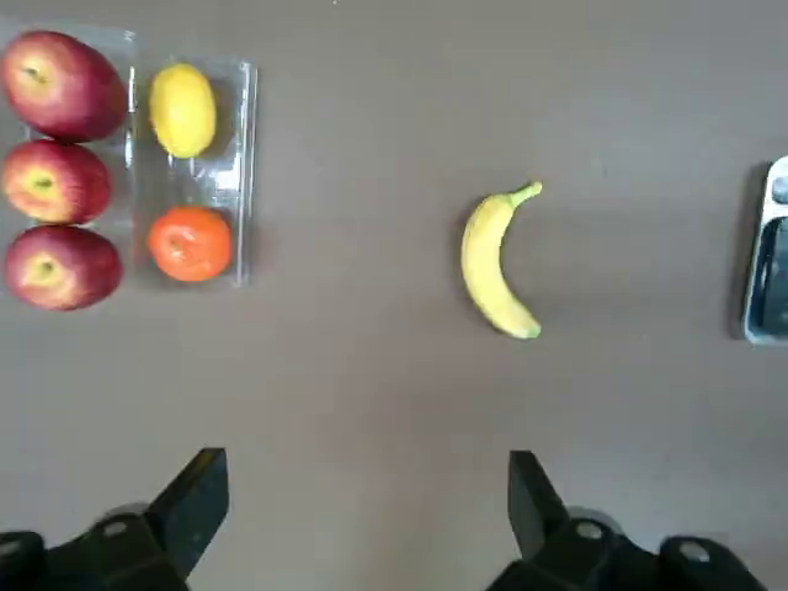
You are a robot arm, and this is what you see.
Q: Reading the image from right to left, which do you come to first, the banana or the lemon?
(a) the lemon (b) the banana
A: (b) the banana
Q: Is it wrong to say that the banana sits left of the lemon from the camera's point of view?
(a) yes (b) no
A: (a) yes
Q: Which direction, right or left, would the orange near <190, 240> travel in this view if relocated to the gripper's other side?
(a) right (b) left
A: (a) right
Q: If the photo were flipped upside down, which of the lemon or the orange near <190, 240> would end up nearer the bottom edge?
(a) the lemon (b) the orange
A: (a) the lemon
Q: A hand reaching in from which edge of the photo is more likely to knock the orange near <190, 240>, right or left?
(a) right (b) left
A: (b) left
